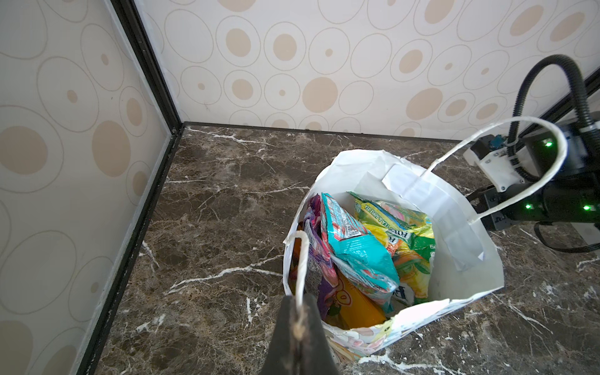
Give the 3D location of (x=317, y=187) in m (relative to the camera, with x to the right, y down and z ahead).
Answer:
(0.024, 0.000, 0.258)

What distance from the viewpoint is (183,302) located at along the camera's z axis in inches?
15.04

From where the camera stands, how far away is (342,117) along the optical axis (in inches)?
26.96

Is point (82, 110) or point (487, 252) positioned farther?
point (82, 110)

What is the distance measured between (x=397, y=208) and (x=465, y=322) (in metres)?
0.330

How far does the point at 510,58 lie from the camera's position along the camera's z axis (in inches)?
21.99

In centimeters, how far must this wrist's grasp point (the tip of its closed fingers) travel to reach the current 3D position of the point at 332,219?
15.5

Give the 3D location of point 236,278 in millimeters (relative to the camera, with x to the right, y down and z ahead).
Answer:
(-122, 169, 413)

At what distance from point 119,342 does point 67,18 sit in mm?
490

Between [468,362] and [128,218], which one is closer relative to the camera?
[468,362]

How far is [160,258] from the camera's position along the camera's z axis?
1.372 ft

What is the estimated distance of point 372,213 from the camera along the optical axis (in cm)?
28.9

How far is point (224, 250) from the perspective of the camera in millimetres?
440

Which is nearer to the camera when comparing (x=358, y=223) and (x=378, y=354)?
(x=358, y=223)

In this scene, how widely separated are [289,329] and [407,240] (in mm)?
242

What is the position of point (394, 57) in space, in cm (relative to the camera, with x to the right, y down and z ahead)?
(25.2, -31.7, 54.7)

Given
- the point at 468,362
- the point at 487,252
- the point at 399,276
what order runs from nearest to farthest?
the point at 487,252
the point at 399,276
the point at 468,362

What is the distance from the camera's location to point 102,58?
394 millimetres

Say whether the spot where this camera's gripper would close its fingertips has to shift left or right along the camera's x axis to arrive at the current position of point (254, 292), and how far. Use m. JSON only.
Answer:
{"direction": "left", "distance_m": 0.082}

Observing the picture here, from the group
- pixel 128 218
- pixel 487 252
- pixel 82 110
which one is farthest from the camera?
pixel 128 218

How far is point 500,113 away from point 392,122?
358 mm

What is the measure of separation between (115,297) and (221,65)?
53.3 cm

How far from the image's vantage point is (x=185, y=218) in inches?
18.47

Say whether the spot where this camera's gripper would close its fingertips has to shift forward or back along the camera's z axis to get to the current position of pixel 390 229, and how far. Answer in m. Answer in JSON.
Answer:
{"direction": "forward", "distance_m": 0.180}

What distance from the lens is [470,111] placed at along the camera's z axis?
685 millimetres

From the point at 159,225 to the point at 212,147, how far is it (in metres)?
0.237

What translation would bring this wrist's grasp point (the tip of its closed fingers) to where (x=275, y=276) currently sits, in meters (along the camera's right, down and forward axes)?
(-0.045, 0.118, 0.329)
